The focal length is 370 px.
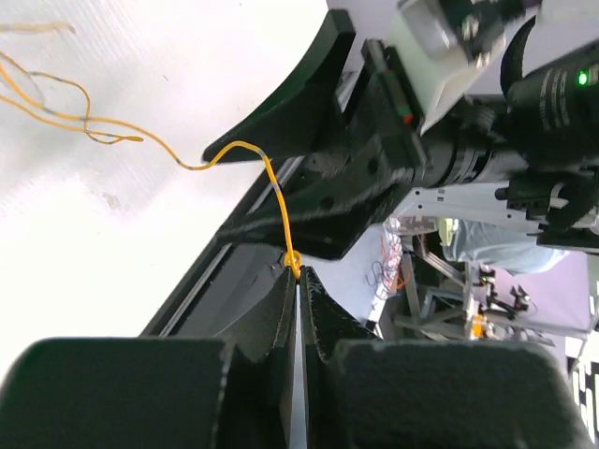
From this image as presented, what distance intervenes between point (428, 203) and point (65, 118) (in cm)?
39.5

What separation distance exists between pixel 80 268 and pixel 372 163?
0.858 feet

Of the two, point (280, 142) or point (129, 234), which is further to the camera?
point (129, 234)

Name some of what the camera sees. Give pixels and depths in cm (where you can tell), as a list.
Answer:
- orange cable [272, 183]
- white table [112, 243]: 32.5 cm

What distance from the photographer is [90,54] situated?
0.292m

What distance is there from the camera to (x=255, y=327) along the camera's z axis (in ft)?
0.274

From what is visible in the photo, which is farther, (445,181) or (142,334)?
(142,334)

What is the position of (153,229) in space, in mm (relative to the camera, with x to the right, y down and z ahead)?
(-146, -1, 360)

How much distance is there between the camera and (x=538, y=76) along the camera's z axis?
0.181m

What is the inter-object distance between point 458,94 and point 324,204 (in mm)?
80

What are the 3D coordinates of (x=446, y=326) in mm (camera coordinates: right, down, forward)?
(1438, 959, 3627)

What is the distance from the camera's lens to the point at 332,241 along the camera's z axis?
8.91 inches

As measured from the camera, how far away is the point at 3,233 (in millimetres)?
254

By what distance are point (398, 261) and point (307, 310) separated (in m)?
1.010

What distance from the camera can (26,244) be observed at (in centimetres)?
26.7

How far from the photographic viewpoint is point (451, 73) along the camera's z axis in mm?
149

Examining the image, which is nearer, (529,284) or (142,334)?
(142,334)

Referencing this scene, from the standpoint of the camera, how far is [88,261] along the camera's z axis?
307mm
